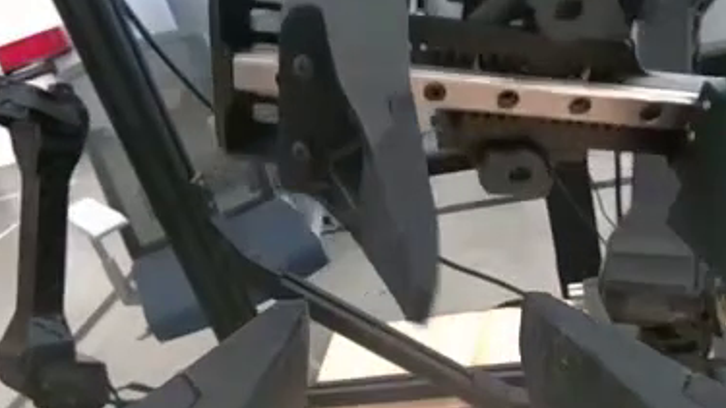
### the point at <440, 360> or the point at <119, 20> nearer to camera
The point at <119, 20>.

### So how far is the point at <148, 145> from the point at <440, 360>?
11.7 inches.

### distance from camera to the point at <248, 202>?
82.0 inches.

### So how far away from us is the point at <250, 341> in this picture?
3.3 inches.

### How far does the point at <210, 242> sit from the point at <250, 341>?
17.4 inches.

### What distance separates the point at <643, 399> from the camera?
2.7 inches.

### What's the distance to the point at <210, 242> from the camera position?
20.1 inches.

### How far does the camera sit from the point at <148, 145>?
18.8 inches.

